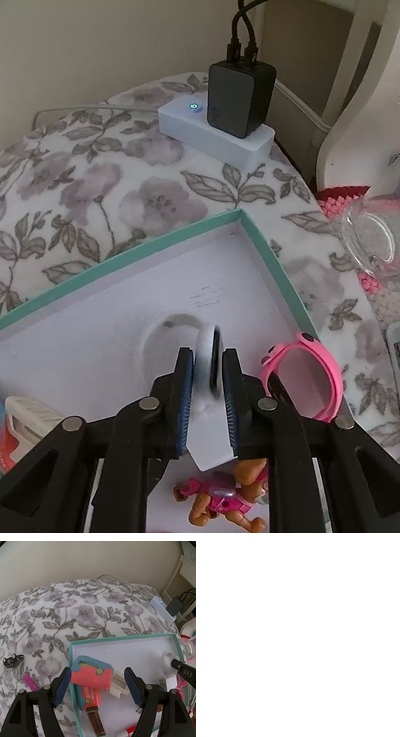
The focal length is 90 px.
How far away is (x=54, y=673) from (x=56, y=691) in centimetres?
13.0

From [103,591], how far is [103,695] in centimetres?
31.3

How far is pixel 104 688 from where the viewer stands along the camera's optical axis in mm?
133

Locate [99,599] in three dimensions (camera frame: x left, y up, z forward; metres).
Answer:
(-0.004, 0.128, 0.278)

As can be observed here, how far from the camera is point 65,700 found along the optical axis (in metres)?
0.151

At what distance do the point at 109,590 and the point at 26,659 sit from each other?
0.338 m

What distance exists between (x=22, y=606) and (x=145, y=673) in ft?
1.509

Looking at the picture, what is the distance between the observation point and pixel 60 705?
0.144 meters

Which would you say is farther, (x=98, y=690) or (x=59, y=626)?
(x=59, y=626)

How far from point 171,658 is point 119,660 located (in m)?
0.123

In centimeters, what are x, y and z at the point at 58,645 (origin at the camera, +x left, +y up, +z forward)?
(9.3, -1.5, 20.3)

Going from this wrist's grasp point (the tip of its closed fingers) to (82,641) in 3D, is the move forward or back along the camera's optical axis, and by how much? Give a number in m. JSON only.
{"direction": "forward", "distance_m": 0.052}

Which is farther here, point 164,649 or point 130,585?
point 130,585

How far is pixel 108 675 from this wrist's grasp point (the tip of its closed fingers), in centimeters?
2.7

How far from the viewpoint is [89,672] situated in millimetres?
144

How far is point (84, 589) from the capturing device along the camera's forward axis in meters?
0.298

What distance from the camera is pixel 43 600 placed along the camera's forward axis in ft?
0.876

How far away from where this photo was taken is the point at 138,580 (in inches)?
14.43

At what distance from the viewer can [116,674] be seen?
15.3cm

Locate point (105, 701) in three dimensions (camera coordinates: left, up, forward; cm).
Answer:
(-1.5, -12.3, 15.4)

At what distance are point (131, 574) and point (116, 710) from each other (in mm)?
511

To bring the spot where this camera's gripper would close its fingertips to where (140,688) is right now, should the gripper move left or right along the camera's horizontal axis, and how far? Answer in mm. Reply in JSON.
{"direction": "right", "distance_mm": 40}

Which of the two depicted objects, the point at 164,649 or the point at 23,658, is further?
the point at 164,649

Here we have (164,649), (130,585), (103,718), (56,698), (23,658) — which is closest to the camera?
(56,698)

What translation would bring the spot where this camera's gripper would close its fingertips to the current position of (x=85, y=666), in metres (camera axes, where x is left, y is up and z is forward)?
(0.019, -0.003, 0.023)

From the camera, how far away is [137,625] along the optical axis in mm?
243

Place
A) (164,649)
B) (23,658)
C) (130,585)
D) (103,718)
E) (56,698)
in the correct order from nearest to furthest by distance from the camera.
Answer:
(56,698) → (103,718) → (23,658) → (164,649) → (130,585)
